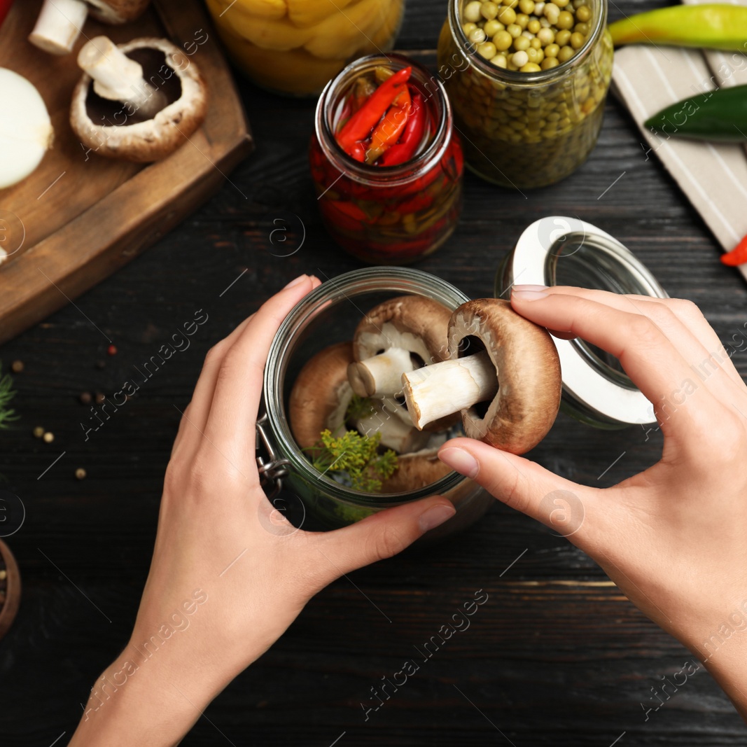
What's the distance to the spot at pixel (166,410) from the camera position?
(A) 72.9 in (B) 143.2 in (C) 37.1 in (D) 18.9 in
(D)
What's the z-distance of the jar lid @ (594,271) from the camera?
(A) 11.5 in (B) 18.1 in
(B)
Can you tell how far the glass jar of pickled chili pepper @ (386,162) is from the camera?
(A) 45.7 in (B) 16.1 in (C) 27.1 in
(B)
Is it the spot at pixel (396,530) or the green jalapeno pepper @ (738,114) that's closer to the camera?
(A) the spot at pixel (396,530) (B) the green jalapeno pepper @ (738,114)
(A)
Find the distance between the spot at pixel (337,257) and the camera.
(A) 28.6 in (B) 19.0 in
(B)
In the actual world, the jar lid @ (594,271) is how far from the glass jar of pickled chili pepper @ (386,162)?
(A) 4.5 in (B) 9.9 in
(A)
